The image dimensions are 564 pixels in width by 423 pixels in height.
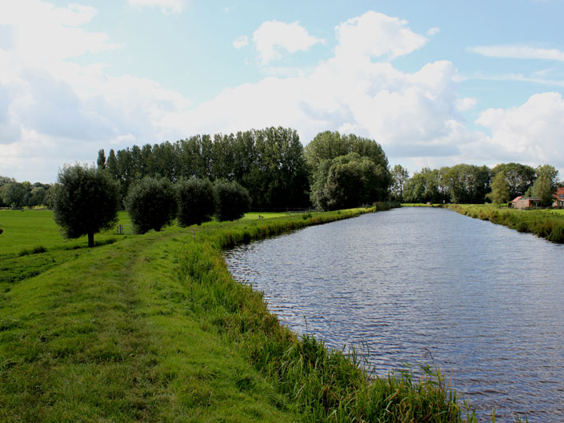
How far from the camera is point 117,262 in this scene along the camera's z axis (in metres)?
16.0

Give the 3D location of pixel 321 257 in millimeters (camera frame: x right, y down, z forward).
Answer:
(2675, 3111, 25740)

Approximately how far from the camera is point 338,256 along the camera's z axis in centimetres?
2615

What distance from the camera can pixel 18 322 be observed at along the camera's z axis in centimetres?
860

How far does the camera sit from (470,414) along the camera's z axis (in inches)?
280

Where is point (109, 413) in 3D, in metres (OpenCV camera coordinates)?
(-2.35, 2.77, 5.27)

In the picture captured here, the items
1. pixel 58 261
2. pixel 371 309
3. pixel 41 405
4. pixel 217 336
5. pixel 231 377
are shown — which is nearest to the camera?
pixel 41 405

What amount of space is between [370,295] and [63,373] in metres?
11.8

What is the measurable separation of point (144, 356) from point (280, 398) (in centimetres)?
261

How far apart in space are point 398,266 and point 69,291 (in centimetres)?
1685

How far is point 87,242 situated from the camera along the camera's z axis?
2830 cm

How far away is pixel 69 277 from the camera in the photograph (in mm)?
12841

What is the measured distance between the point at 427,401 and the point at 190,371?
4108 mm

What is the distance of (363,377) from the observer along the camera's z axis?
728 cm

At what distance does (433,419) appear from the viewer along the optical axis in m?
6.25

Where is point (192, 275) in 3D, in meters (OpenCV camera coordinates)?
(-3.78, 2.72, 16.22)

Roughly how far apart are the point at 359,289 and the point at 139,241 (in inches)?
592

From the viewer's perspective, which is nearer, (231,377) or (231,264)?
(231,377)

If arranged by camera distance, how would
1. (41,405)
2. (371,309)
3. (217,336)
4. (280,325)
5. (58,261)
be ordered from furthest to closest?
(58,261) > (371,309) > (280,325) > (217,336) > (41,405)

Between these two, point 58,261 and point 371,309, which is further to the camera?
point 58,261

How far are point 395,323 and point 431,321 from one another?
48.9 inches

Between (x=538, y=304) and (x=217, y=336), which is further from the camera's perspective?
(x=538, y=304)

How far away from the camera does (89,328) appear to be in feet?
27.4
